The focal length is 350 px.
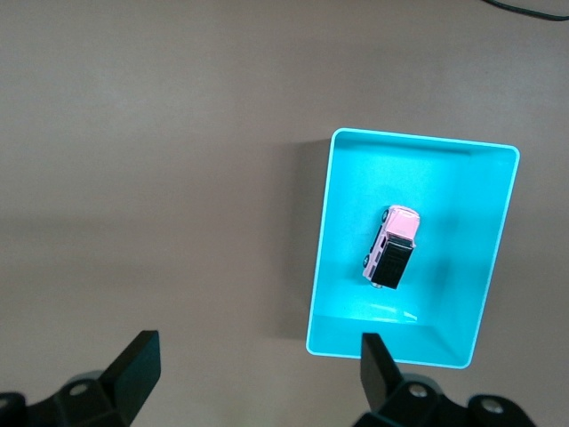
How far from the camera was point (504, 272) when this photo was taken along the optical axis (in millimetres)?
568

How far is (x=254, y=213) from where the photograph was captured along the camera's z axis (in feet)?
1.832

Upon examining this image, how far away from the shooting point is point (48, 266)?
0.583 meters

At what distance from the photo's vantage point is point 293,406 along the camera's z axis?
0.626 m

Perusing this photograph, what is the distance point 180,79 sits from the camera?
521mm

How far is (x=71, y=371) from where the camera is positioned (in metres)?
0.622

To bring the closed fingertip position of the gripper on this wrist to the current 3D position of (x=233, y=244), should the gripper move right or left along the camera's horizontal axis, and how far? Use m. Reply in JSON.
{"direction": "left", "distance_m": 0.077}

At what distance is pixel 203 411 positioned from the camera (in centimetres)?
63.2

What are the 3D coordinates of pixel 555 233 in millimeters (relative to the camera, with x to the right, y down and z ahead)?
(436, 30, 553)

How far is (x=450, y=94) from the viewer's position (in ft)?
1.695

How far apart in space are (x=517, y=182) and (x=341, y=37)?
35.6 cm

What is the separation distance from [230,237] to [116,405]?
456 mm

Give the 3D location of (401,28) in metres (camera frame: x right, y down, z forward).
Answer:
(0.168, -0.273, 0.500)

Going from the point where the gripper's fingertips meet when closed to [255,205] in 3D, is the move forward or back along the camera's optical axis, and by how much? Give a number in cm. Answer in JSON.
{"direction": "forward", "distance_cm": 39.2}

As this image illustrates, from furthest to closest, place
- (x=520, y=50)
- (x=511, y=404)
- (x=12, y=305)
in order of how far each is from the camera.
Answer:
(x=12, y=305)
(x=520, y=50)
(x=511, y=404)

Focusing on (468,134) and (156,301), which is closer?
(468,134)

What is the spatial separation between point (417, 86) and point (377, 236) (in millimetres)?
236

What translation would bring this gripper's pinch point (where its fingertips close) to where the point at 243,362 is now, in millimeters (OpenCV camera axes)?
(-67, 203, 447)

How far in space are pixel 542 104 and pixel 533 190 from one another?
13.1 centimetres

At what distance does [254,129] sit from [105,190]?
0.864ft

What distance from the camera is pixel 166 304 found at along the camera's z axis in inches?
23.32

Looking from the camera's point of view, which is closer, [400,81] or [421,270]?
[400,81]

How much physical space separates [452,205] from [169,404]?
610mm

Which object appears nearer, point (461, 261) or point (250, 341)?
point (461, 261)

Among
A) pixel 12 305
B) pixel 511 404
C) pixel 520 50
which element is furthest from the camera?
pixel 12 305

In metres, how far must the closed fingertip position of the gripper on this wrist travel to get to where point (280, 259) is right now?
0.409

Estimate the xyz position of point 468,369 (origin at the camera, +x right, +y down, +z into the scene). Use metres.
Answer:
(0.321, 0.274, 0.604)
